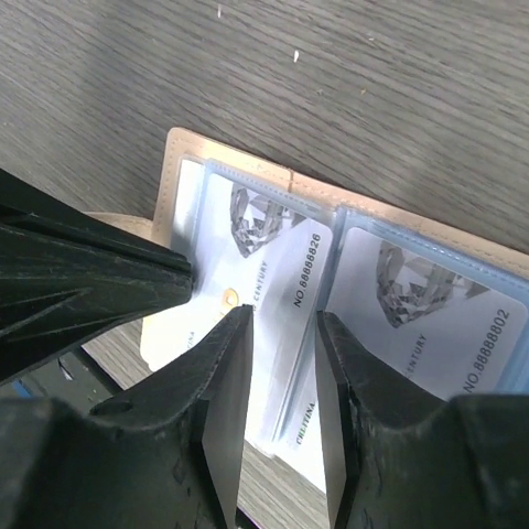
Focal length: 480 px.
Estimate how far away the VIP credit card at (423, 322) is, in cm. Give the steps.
True size ~ 5.2 cm
Edges: (334, 284), (508, 360)
Apparent size = sqrt((508 - 334)**2 + (360 - 284)**2) = 190 px
Distance from the camera = focal length * true size / apparent size = 480 * 5.2 / 190 = 13.1 cm
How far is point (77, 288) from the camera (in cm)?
14.9
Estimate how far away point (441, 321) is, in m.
0.130
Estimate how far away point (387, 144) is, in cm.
13.5
